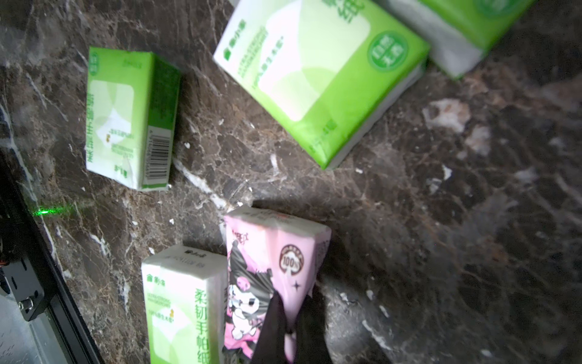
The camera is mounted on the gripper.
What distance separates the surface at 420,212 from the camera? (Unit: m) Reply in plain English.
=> The depth is 0.093 m.
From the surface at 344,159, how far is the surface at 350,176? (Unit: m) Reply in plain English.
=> About 0.009 m, straight-line.
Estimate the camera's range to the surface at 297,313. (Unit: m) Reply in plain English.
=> Roughly 0.082 m from the viewpoint.
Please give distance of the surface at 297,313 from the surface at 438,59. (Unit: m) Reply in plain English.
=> 0.107 m
